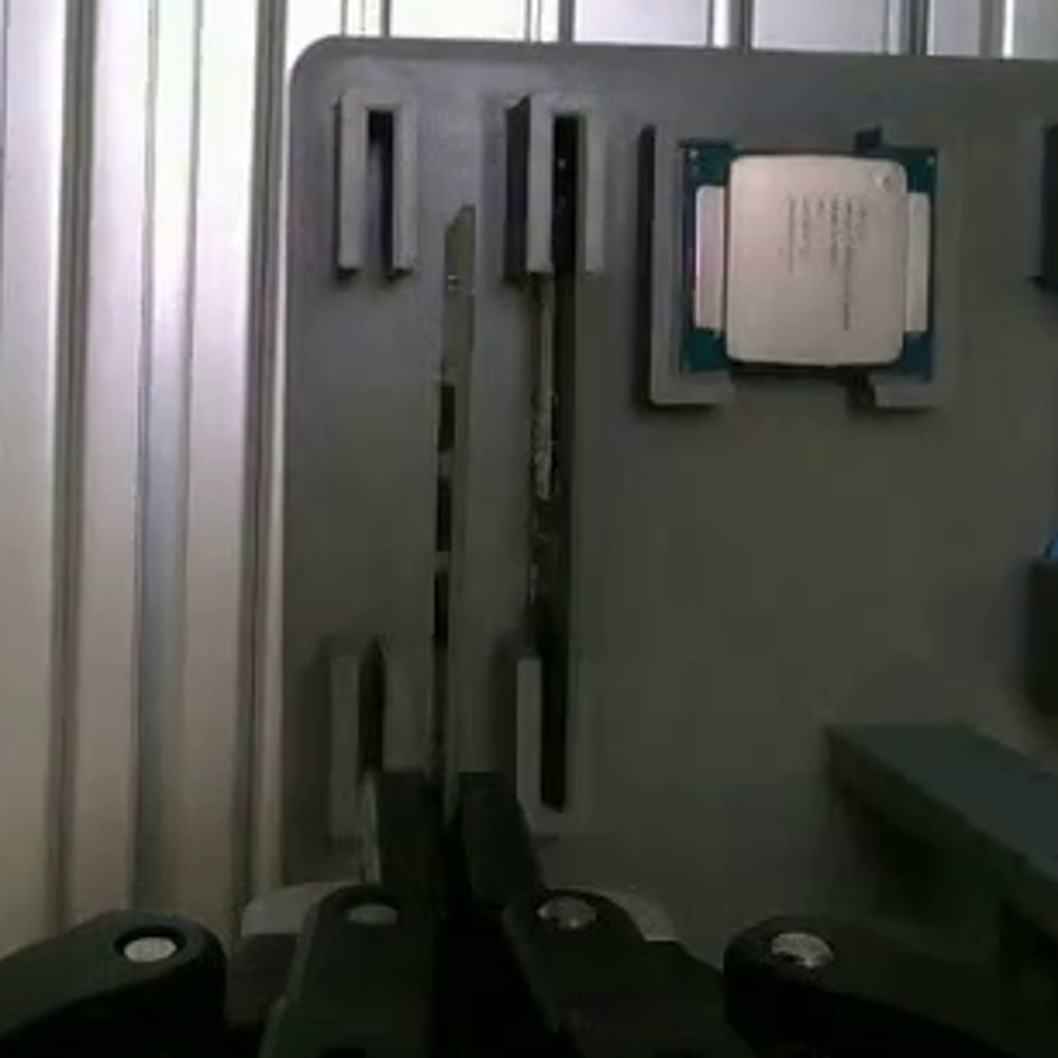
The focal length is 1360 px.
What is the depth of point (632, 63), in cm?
28.5
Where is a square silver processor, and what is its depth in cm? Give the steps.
Pixel: (825, 246)
Edges: (825, 156), (825, 367)
Span in pixels = 367 − 156 = 211 px
Physical span ≈ 4.3 cm
Depth = focal length × physical span ÷ span in pixels = 1360 × 4.3 ÷ 211 = 27.7 cm
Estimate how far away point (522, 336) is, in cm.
28.4
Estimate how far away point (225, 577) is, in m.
0.291
